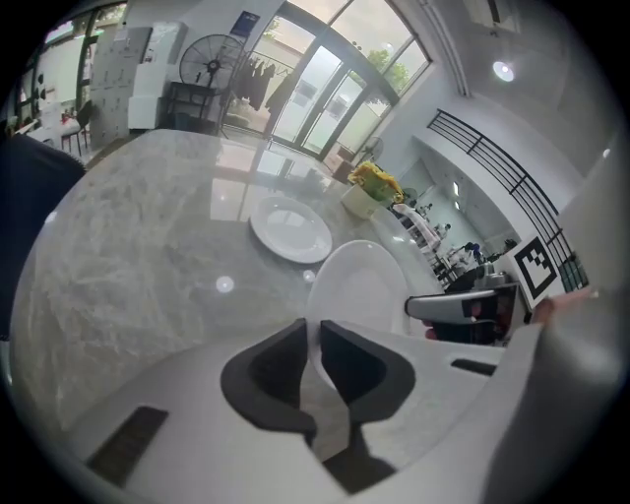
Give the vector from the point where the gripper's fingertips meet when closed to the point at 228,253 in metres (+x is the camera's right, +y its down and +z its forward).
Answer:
(-0.115, -0.047, 0.064)

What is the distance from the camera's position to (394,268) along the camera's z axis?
0.167 meters

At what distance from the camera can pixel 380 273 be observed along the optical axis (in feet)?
0.536

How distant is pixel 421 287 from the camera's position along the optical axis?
42.7 centimetres

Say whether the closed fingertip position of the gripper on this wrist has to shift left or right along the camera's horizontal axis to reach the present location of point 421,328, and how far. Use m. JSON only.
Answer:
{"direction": "right", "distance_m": 0.265}

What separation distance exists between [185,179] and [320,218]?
27.1 cm

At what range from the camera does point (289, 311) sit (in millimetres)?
172

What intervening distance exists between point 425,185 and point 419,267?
7937mm

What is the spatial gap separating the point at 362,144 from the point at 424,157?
9.325 feet

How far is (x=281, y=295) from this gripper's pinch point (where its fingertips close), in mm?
84

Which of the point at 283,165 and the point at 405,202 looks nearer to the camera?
the point at 283,165

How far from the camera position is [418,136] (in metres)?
3.399

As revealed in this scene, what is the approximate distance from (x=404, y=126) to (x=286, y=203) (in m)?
5.267

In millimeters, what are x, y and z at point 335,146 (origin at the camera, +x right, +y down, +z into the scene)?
(608, -2761, 3509)

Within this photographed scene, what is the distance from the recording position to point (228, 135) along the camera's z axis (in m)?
2.143

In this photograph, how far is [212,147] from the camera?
296 millimetres

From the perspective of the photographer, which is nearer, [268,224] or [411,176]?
[268,224]

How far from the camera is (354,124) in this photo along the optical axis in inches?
124.06

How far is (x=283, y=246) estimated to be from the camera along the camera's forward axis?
22.5 centimetres

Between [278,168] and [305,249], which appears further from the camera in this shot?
[278,168]

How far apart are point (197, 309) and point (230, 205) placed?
168 millimetres

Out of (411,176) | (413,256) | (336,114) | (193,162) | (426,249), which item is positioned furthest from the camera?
(411,176)

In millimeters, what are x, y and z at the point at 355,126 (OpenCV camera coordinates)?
(1150, -3249, 3199)

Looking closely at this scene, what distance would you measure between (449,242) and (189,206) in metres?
7.722

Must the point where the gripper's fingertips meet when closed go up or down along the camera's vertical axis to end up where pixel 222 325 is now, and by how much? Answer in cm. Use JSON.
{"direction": "down", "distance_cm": 2.5}

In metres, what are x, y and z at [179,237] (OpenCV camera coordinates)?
(-0.165, -0.013, 0.147)

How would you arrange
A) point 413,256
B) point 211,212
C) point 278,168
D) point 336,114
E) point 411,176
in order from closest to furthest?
point 211,212 < point 278,168 < point 413,256 < point 336,114 < point 411,176
